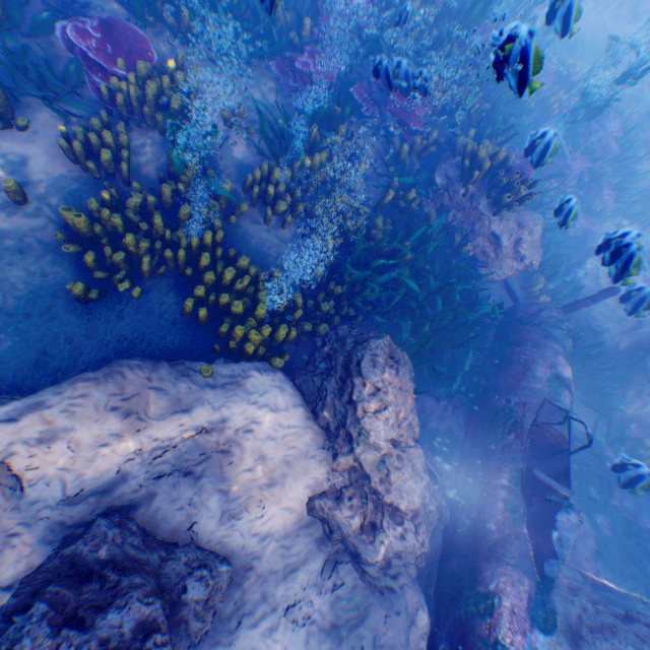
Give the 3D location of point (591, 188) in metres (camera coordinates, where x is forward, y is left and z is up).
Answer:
(11.36, -9.32, 4.77)

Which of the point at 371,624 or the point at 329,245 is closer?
the point at 371,624

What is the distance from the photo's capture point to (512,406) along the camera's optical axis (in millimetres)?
5098

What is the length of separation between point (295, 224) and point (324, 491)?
4389mm

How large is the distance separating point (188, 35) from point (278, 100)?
194 cm

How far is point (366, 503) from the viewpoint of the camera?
3928 millimetres

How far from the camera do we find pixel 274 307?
15.6ft

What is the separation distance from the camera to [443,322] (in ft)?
18.8

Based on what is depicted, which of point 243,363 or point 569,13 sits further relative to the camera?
point 569,13

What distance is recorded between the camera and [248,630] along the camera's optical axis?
11.2ft

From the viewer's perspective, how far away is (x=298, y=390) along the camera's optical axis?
4.52 m

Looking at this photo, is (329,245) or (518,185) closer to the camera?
(329,245)

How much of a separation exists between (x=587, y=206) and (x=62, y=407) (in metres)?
15.4

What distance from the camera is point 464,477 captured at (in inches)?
187

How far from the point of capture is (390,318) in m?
5.99

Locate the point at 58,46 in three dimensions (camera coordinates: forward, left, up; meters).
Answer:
(5.23, 4.29, 4.49)

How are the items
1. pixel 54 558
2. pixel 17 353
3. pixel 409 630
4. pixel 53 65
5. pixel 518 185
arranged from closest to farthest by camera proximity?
pixel 54 558 < pixel 17 353 < pixel 409 630 < pixel 53 65 < pixel 518 185

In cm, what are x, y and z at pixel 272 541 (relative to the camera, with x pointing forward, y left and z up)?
(371, 60, -248)

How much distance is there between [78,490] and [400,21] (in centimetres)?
857

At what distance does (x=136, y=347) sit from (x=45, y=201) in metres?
2.39

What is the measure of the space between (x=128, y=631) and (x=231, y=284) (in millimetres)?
3672

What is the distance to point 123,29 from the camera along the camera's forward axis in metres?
4.91

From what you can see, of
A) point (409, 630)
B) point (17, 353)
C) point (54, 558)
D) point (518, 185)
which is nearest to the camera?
point (54, 558)
